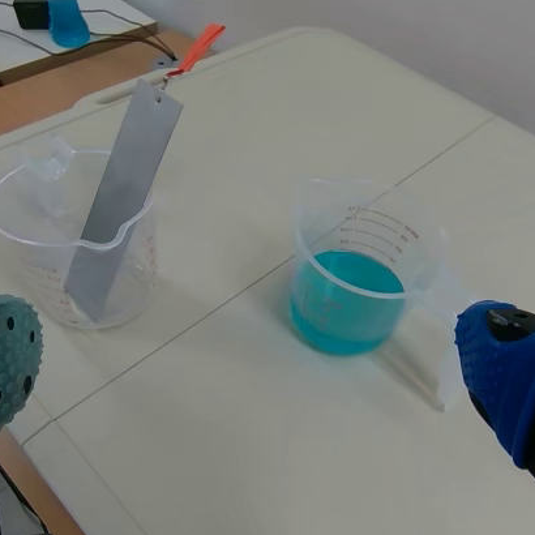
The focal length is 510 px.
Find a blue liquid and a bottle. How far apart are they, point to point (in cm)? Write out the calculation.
Blue liquid: at (342, 321), depth ≈ 30.9 cm
Bottle: at (69, 29), depth ≈ 93.4 cm
Difference in the image plane ≈ 68.8 cm
Depth difference = 93.4 - 30.9 = 62.5 cm
Distance = √(difference in the image plane² + depth difference²) = √(68.8² + 62.5²) = 92.9 cm
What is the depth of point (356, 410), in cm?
32.7
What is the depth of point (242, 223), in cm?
41.7
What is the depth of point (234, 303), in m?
0.37
